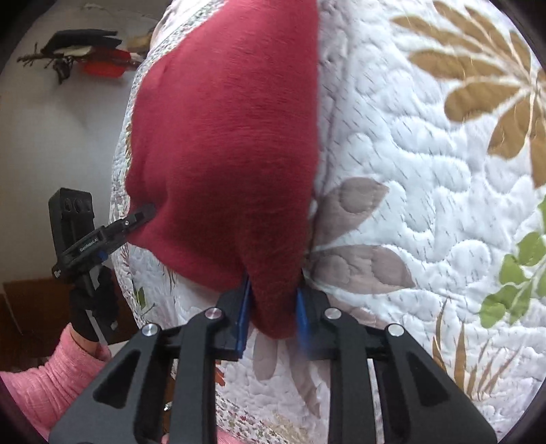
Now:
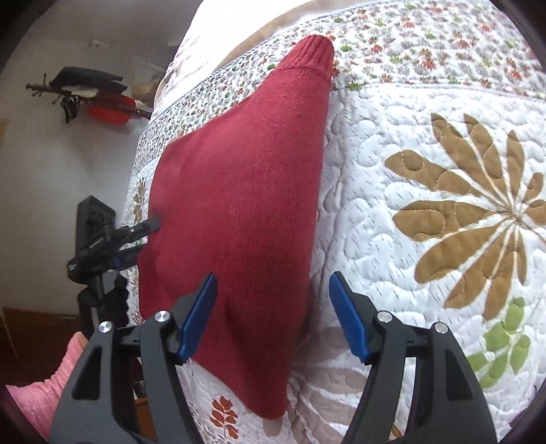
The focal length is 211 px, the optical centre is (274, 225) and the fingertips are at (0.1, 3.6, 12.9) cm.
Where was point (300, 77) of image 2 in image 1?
out of view
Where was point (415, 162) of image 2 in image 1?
[422, 24]
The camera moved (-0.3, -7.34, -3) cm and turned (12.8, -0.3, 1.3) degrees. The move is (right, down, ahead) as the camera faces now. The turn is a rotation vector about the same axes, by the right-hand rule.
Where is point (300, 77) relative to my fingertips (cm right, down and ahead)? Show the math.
In image 1: out of view, so can't triangulate
Estimated depth ~ 13.4 cm
Right of the camera ~ 2.0 cm
Down from the camera ~ -11.6 cm
From the fingertips = (right, down, depth) - fingertips = (2.0, -11.6, 13.4) - (0.1, 3.6, 12.9) = (1.9, -15.2, 0.5) cm
Between the fingers? no
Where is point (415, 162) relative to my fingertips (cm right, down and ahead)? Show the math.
In image 1: (422, 24)
Lens distortion: too large to triangulate
Estimated depth ~ 11.5 cm
Right of the camera ~ 9.6 cm
Down from the camera ~ -4.3 cm
From the fingertips = (right, down, depth) - fingertips = (9.6, -4.3, 11.5) - (0.1, 3.6, 12.9) = (9.5, -7.9, -1.4) cm
Between the fingers? no
